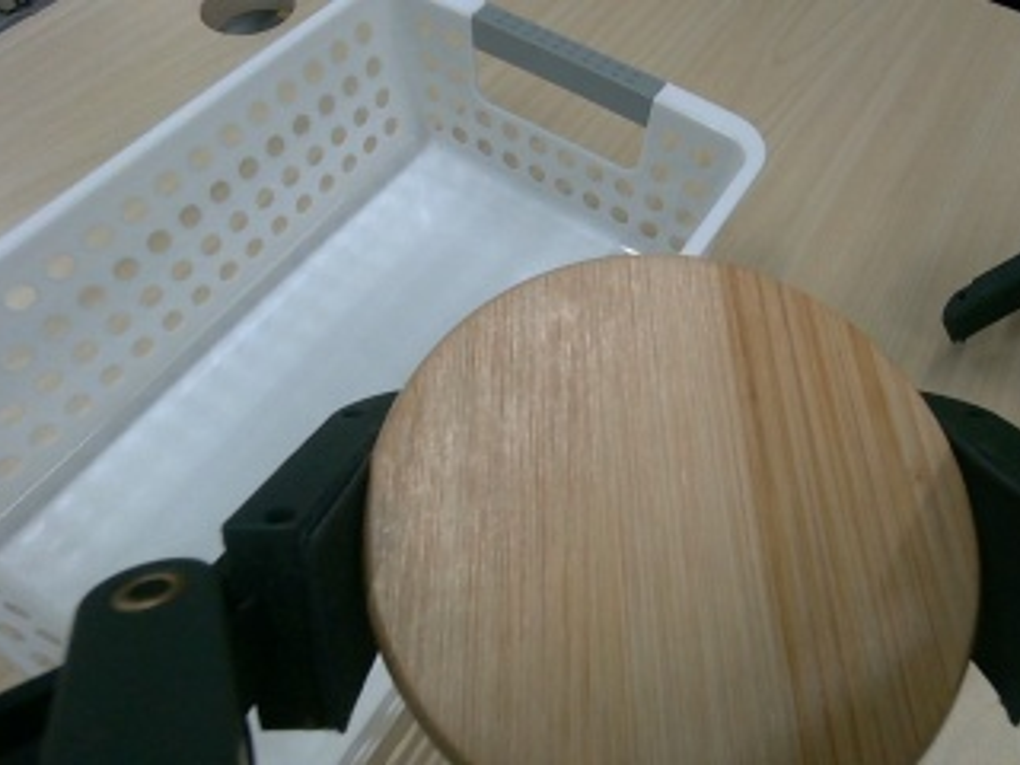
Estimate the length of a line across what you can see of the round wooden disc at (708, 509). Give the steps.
Physical size ~ 5.9 cm
Edge pixels: (371, 509), (967, 509)
Apparent size = 967 - 371 = 596 px
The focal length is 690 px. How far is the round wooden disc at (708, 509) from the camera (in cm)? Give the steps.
Distance from the camera = focal length * physical size / apparent size = 690 * 5.9 / 596 = 6.8 cm
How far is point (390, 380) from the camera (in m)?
0.266
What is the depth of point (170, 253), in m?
0.242
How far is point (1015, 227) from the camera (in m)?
0.325
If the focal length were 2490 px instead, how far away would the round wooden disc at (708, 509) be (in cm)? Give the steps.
Distance from the camera = focal length * physical size / apparent size = 2490 * 5.9 / 596 = 24.6 cm
